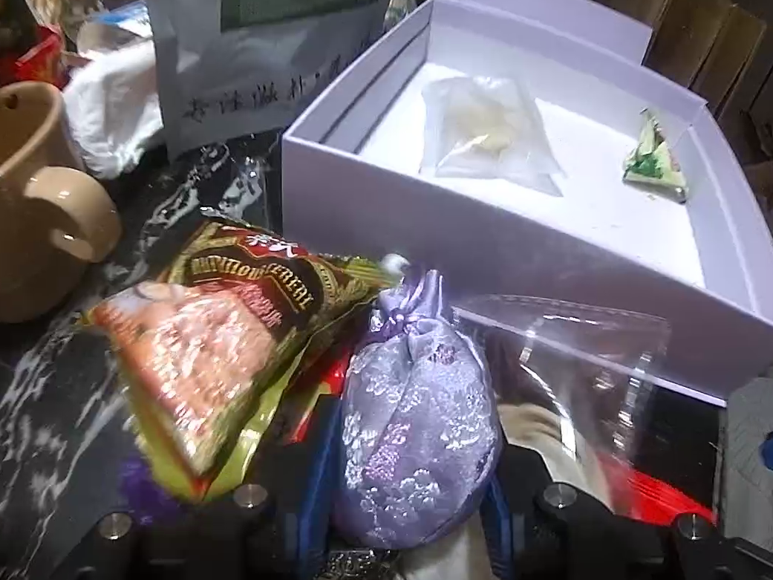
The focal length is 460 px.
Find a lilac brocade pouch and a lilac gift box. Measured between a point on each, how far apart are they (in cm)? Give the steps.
Lilac brocade pouch: at (424, 437), depth ≈ 8.8 cm
Lilac gift box: at (700, 266), depth ≈ 23.0 cm
Offset in the image plane ≈ 18.0 cm
Depth offset = 23.0 − 8.8 = 14.2 cm
Total distance = √(offset in the image plane² + depth offset²) = √(18.0² + 14.2²) = 22.9 cm
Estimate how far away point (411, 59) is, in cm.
27.6
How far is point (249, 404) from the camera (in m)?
0.10
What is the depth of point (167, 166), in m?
0.21
